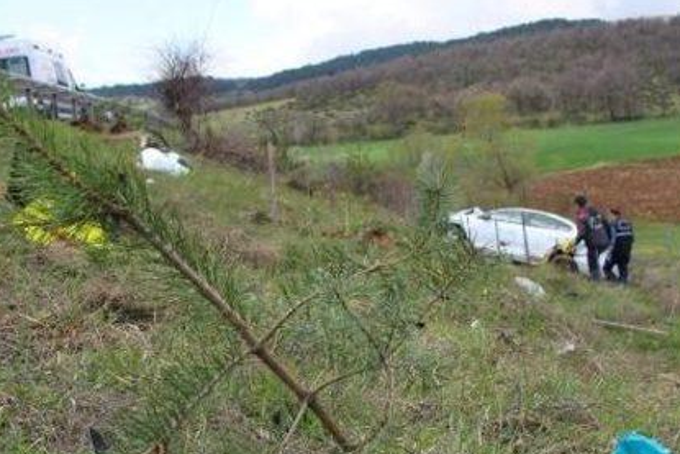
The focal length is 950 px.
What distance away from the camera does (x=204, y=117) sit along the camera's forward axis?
21.1 meters

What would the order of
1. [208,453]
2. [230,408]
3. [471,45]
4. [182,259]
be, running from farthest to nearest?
[471,45]
[230,408]
[208,453]
[182,259]

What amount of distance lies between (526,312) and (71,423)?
5.62 metres

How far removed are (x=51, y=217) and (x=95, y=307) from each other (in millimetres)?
2764

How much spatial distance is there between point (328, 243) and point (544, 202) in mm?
34951

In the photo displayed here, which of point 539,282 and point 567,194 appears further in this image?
point 567,194

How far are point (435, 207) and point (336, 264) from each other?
0.30 m

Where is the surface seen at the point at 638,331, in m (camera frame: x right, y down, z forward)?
(3.51, 1.23, 11.08)

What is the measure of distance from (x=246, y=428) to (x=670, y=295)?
14.4 metres

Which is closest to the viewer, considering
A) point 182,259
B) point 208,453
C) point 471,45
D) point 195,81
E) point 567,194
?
point 182,259

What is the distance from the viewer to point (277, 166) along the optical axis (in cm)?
2053

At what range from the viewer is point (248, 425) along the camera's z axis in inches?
127

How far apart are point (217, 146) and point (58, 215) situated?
19.1m

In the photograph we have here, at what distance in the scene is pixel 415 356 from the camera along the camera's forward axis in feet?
13.8

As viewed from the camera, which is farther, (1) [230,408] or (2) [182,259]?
(1) [230,408]

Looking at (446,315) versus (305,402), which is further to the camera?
(446,315)

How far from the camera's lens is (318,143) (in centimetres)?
2697

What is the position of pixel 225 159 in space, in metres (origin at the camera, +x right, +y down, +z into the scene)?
(-2.41, -1.41, 20.16)

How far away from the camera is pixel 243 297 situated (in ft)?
6.60

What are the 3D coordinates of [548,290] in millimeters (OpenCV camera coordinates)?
(2909, 893, 13217)

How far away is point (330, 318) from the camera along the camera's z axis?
2325 mm

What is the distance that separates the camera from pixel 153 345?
388 centimetres

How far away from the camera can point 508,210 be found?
2087 centimetres
